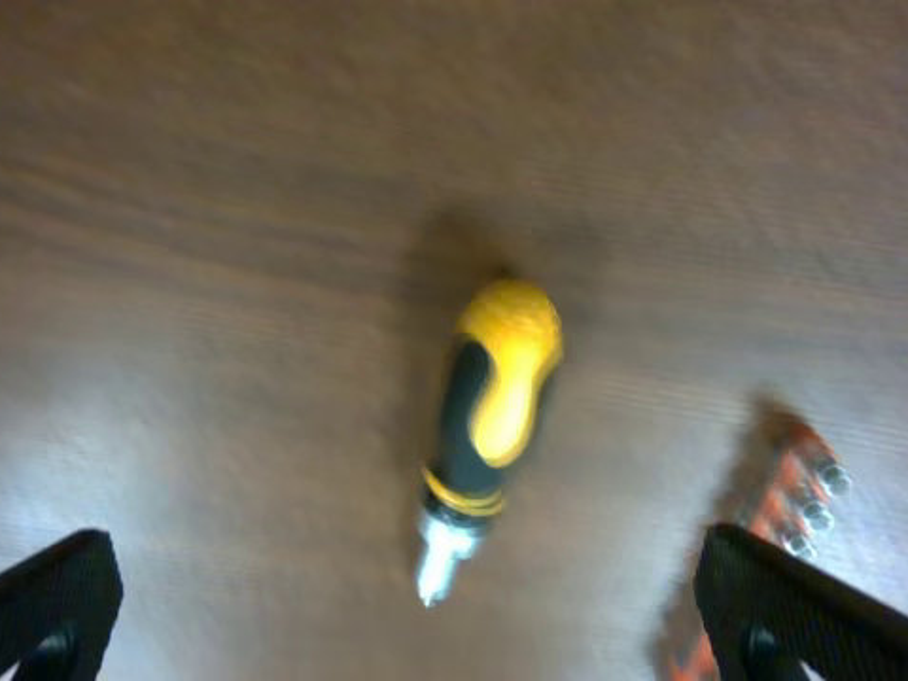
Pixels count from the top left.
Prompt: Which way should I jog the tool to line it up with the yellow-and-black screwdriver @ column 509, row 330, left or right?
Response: right

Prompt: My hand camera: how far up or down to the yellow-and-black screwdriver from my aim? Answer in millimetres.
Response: up 4 mm

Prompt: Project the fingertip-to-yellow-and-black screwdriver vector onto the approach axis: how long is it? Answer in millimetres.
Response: 77 mm

